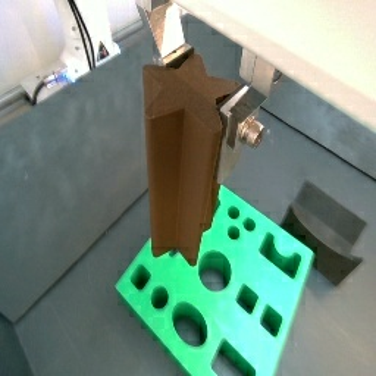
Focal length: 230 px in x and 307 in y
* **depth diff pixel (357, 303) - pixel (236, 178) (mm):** -136
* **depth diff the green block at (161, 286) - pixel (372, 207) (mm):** -127
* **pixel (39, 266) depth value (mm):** 384
